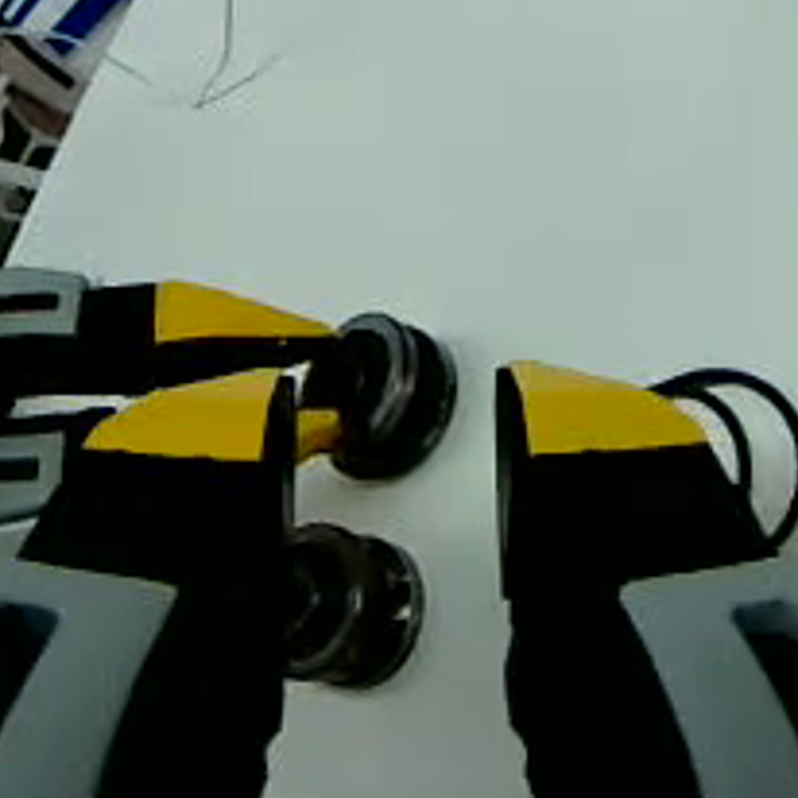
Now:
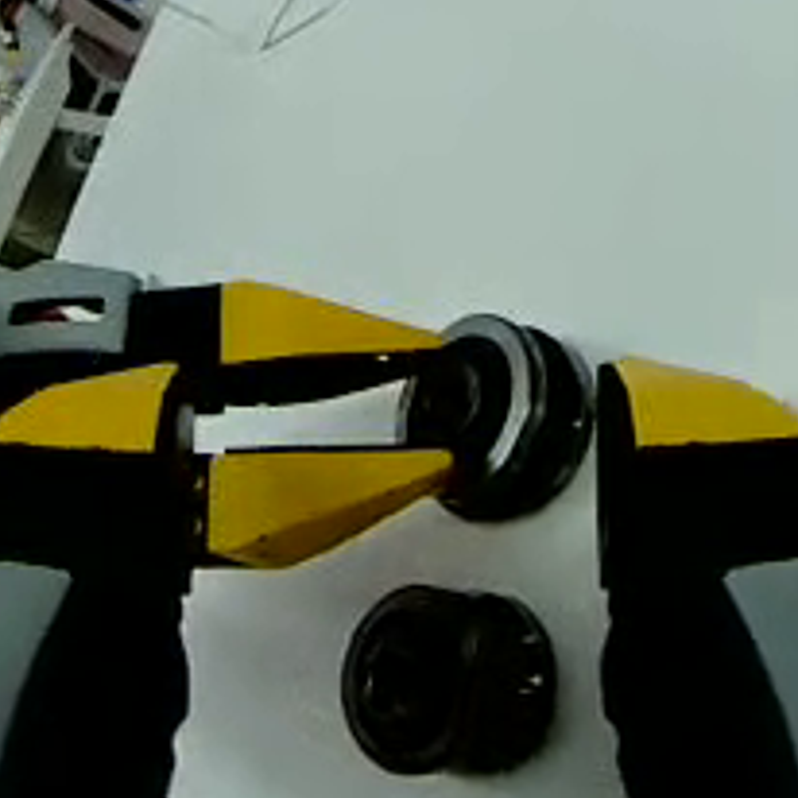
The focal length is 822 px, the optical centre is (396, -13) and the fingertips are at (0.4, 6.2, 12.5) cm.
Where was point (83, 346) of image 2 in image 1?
[43, 331]
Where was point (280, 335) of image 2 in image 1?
[204, 322]
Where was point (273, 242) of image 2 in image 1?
[204, 263]
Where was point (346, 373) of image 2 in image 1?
[255, 354]
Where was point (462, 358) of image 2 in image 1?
[351, 345]
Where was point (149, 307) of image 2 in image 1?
[96, 301]
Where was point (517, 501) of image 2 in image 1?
[392, 460]
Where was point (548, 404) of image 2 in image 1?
[417, 382]
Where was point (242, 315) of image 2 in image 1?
[172, 307]
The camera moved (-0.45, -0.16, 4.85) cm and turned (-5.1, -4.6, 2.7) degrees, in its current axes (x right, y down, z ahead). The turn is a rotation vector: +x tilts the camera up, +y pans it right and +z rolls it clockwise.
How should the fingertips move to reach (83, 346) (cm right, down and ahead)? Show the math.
Same point in image 1: (43, 331)
Lens distortion: too large to triangulate
Depth by eye ≈ 16.0 cm
Right of the camera ≈ -6.9 cm
Down from the camera ≈ 8.0 cm
Offset = (right, down, depth) - fingertips = (-6.9, 8.0, 16.0) - (0.4, 6.2, 12.5) = (-7.3, 1.8, 3.5) cm
If I closed now, would that point be between the fingertips? no
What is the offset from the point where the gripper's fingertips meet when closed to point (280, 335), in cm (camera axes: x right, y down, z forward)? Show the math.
Same point in image 1: (204, 322)
Lens distortion: too large to triangulate
Depth by eye ≈ 15.7 cm
Right of the camera ≈ -2.4 cm
Down from the camera ≈ 7.1 cm
Offset = (right, down, depth) - fingertips = (-2.4, 7.1, 15.7) - (0.4, 6.2, 12.5) = (-2.8, 0.9, 3.2) cm
If I closed now, would that point be between the fingertips? no
